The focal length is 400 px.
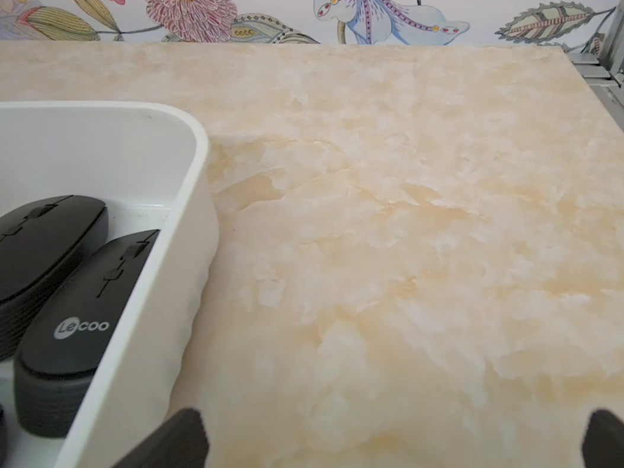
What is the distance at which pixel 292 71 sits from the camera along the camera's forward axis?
1.251 feet

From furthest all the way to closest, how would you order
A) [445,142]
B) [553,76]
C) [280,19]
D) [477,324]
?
[280,19] → [553,76] → [445,142] → [477,324]

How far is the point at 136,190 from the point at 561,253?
0.852 feet

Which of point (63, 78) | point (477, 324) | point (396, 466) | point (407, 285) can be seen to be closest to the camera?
point (396, 466)

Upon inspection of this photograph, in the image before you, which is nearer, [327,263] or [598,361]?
[598,361]

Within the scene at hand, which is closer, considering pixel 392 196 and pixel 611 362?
pixel 611 362

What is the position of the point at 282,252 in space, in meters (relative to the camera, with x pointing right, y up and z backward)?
(-0.014, -0.009, -0.242)

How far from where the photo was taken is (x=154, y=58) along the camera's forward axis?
417mm

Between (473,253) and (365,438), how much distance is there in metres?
0.113

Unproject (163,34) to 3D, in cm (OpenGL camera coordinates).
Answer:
(-15.5, 20.6, -46.9)

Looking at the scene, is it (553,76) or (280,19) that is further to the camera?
(280,19)

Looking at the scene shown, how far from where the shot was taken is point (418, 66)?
0.371 metres

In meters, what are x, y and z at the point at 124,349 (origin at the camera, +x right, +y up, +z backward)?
(-0.055, -0.033, -0.140)

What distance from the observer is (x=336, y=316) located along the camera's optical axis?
0.689 ft

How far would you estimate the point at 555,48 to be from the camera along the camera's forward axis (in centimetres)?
37.4

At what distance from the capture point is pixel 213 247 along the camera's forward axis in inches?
8.88

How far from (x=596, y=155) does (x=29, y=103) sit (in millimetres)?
362

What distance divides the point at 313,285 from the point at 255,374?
0.051m

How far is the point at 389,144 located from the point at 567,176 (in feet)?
0.435

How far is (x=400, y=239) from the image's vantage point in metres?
0.236

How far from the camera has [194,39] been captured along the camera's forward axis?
18.44 inches

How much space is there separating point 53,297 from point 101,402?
0.099m

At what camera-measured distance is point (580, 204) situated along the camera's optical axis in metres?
0.235
